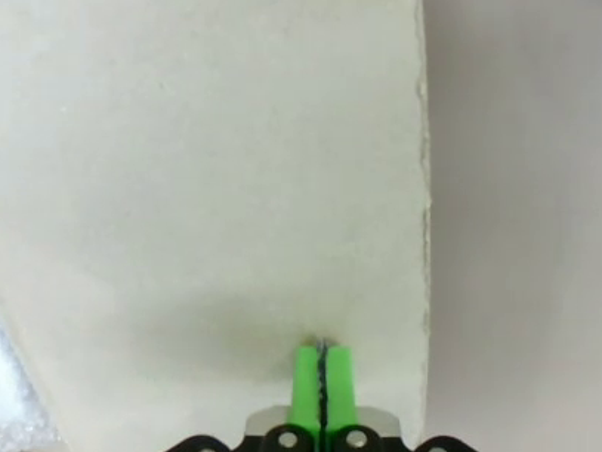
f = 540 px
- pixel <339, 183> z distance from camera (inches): 4.9
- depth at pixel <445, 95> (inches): 7.5
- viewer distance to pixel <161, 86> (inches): 4.5
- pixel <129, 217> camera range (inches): 5.2
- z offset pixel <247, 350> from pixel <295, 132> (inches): 1.2
